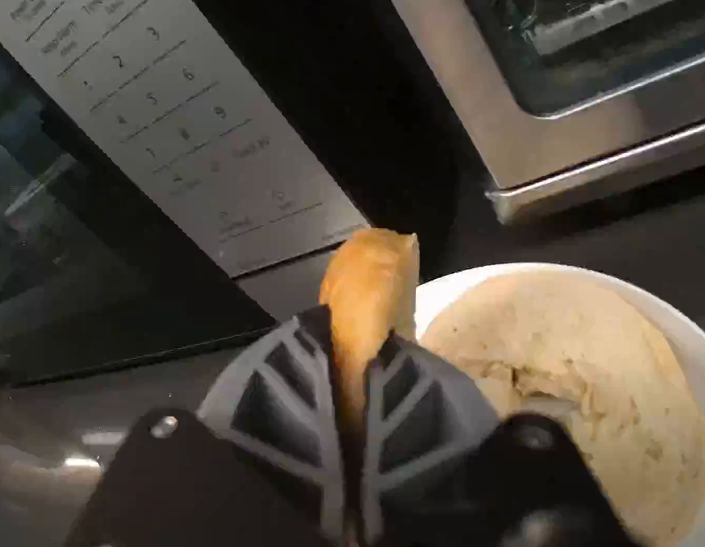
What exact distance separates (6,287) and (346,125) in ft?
0.885

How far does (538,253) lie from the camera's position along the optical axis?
0.741 ft

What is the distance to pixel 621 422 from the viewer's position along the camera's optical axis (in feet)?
0.475

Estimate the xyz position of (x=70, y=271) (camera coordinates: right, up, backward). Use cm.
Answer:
(-16.2, -0.2, -28.4)

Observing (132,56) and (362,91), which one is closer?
(132,56)

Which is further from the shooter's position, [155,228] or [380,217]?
[155,228]

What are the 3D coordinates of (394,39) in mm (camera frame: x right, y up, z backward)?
(14, 75, -155)

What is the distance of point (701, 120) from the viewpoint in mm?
148

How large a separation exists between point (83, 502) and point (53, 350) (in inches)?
5.07

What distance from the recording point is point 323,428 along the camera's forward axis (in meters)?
0.087

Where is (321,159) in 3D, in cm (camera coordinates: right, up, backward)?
(-1.1, 4.1, -18.3)

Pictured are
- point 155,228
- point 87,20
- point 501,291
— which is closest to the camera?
point 87,20

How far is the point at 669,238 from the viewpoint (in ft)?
0.628

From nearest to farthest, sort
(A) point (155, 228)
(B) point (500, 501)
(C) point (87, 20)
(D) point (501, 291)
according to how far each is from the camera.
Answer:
(B) point (500, 501)
(C) point (87, 20)
(D) point (501, 291)
(A) point (155, 228)

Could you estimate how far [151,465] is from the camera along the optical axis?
0.238ft

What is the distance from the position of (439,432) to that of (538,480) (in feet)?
0.074

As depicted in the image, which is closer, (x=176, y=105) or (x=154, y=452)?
(x=154, y=452)

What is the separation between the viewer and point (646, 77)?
0.142 m

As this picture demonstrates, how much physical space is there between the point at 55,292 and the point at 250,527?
300 millimetres

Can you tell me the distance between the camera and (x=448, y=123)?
0.569 ft

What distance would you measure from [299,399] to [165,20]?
0.425 feet

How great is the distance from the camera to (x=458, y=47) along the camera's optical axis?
0.147m

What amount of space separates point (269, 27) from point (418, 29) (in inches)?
2.11
